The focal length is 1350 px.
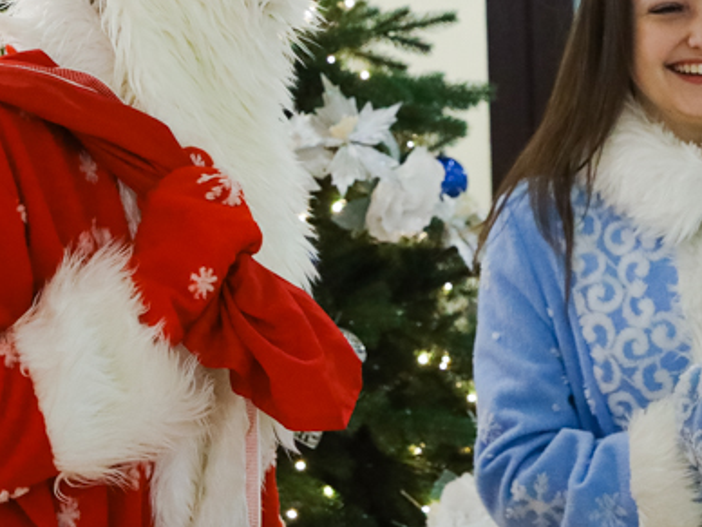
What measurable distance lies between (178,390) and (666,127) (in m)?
0.74

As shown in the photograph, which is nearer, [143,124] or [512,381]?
[143,124]

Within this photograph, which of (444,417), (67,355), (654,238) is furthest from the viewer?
(444,417)

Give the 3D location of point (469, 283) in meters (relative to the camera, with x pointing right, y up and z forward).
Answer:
(0.20, -0.03, 2.28)

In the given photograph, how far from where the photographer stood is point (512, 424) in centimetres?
156

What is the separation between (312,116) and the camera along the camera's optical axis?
82.6 inches

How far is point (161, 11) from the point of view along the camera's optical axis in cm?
129

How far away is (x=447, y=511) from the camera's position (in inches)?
82.0

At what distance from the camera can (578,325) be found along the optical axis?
158 cm

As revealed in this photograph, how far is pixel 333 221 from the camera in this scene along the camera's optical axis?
2.16 m

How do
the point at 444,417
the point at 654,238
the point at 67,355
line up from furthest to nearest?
the point at 444,417, the point at 654,238, the point at 67,355

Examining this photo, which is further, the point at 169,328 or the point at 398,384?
the point at 398,384

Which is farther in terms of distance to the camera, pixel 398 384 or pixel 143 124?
pixel 398 384

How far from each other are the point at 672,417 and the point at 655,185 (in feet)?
0.90

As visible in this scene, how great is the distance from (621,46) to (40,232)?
0.77 metres

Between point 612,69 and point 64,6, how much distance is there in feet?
2.20

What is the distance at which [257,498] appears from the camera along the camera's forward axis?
131cm

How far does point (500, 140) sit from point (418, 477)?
62.3 inches

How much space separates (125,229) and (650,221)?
634 millimetres

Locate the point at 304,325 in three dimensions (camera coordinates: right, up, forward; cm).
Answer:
(-4, -5, 122)

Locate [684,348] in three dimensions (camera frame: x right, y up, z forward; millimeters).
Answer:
(386, -100, 1540)

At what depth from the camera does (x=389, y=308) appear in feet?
6.85

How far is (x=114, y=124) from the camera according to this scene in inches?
47.8
